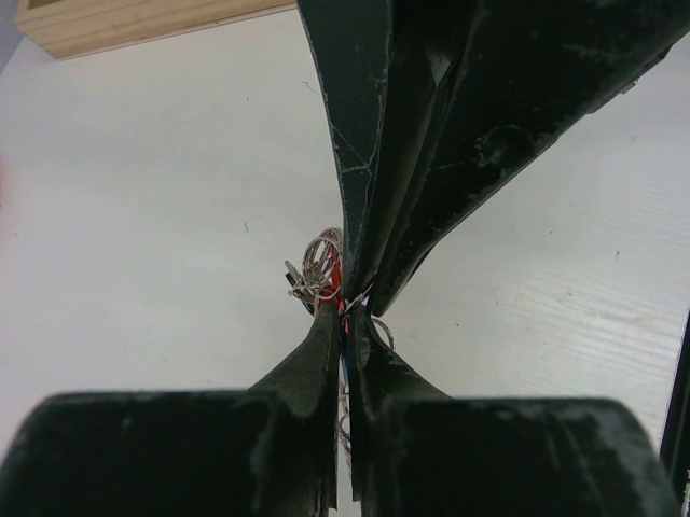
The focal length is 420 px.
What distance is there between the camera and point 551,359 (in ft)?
0.843

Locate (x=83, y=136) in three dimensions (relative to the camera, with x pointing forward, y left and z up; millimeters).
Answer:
(417, 269, 122)

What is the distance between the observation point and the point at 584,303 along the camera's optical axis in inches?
10.28

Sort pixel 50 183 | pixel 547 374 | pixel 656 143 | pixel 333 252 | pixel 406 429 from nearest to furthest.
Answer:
pixel 406 429
pixel 333 252
pixel 547 374
pixel 656 143
pixel 50 183

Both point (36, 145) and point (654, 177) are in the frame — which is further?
point (36, 145)

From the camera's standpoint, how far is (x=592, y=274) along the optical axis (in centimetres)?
26.5

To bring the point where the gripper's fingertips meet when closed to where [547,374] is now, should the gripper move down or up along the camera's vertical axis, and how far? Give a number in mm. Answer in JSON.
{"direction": "down", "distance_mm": 52}

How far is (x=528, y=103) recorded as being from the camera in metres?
0.056

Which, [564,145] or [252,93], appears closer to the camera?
[564,145]

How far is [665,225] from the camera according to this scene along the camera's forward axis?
0.262 m

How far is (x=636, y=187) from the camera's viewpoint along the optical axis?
0.896ft

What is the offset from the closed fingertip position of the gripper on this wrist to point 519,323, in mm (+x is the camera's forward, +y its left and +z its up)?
(118, -109, -23)

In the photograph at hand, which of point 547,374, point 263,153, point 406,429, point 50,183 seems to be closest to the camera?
point 406,429

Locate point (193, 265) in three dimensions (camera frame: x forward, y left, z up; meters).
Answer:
(0.341, 0.128, -0.006)

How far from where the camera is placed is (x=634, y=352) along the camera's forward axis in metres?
0.247

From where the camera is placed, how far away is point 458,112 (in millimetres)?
64

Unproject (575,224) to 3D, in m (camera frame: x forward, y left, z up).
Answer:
(0.276, -0.148, 0.022)

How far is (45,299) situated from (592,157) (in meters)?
0.457

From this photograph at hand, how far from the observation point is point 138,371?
32.6cm

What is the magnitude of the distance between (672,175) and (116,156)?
17.81 inches

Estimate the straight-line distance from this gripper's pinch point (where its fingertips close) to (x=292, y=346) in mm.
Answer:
163

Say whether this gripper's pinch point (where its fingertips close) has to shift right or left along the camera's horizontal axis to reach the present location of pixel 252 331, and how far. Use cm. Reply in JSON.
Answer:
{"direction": "left", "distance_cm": 7.1}

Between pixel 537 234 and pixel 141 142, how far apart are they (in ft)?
1.164

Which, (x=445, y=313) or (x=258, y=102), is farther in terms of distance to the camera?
(x=258, y=102)

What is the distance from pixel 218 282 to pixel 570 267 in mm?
254

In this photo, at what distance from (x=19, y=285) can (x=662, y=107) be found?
0.542 meters

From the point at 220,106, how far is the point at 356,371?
0.357 meters
